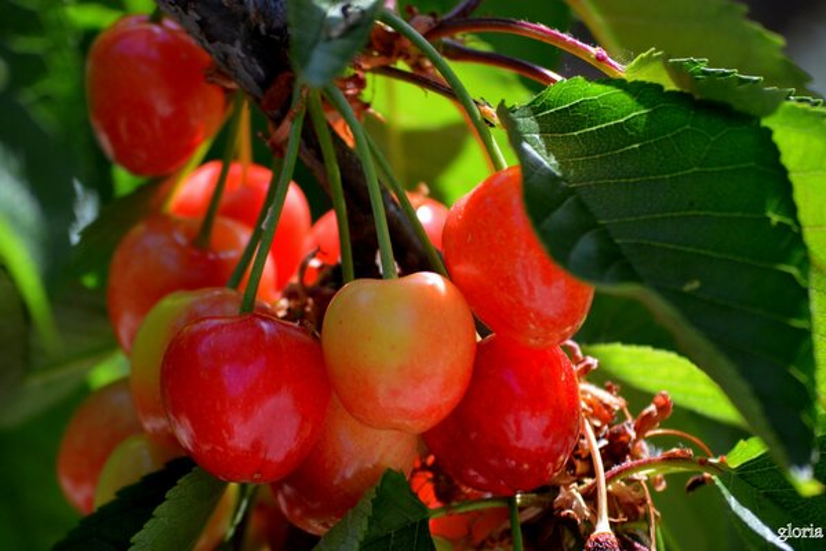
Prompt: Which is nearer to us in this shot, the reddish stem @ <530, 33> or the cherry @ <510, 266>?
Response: the cherry

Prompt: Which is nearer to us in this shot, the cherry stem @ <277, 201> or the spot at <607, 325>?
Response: the cherry stem @ <277, 201>

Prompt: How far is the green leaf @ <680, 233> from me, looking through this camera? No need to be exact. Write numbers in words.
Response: twenty-two centimetres

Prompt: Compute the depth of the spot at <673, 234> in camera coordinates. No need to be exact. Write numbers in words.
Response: twenty-two centimetres

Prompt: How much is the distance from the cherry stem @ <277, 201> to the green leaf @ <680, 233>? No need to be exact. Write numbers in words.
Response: six centimetres

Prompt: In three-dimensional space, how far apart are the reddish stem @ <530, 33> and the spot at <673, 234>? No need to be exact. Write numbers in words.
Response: six centimetres

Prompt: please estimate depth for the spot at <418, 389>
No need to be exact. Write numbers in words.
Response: twenty-two centimetres

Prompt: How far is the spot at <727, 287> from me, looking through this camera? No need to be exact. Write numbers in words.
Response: twenty-one centimetres

